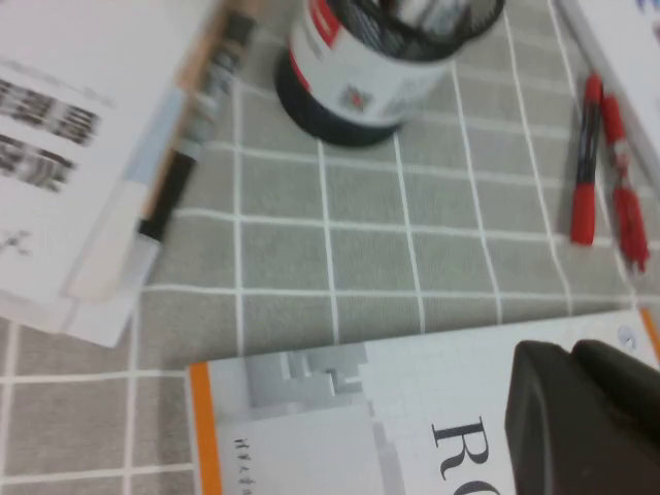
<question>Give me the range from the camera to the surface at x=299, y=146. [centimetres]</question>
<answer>34.4 centimetres.</answer>
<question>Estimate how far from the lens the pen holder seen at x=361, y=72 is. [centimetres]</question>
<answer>29.8 centimetres.</answer>
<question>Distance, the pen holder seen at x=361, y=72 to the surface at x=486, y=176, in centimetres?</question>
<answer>12.0 centimetres.</answer>
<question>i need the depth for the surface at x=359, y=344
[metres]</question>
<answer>0.295 metres.</answer>
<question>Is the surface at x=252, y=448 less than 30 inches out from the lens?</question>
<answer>Yes.</answer>
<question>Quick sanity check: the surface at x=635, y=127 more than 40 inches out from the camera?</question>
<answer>No.</answer>
